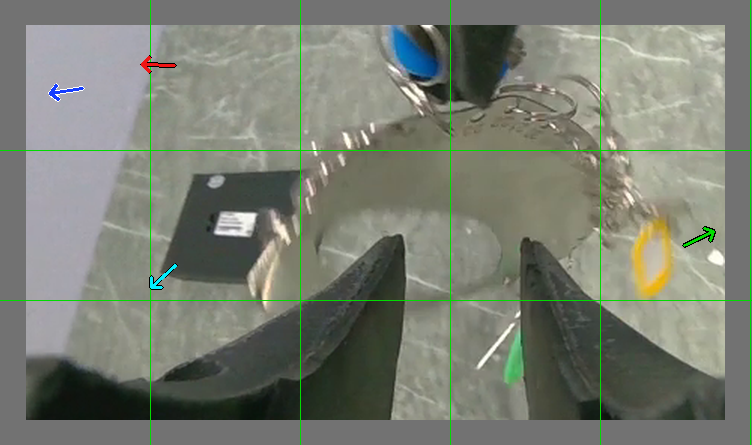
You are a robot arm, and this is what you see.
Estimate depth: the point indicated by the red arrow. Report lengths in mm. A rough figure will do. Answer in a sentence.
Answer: The point indicated by the red arrow is at a depth of 834mm.
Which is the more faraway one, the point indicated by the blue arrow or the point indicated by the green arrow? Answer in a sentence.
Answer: Comparing how far the point indicated by the blue arrow and the point indicated by the green arrow are from the camera, the farther is the point indicated by the blue arrow.
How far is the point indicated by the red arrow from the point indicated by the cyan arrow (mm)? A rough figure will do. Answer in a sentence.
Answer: The point indicated by the red arrow and the point indicated by the cyan arrow sit about 303mm from each other.
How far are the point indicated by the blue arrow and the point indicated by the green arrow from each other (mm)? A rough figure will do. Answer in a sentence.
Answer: The point indicated by the blue arrow and the point indicated by the green arrow are 673mm apart.
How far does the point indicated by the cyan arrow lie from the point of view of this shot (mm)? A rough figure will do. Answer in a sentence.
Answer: Relative to the camera, the point indicated by the cyan arrow sits at a depth of 682mm.
